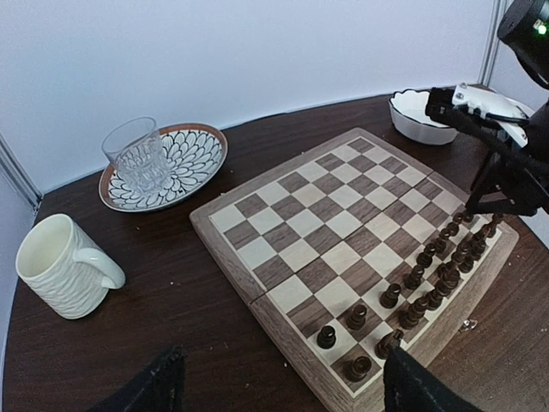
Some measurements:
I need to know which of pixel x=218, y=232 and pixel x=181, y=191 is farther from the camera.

pixel x=181, y=191

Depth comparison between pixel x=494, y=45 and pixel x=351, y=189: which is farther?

pixel x=494, y=45

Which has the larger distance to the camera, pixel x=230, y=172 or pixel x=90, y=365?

pixel x=230, y=172

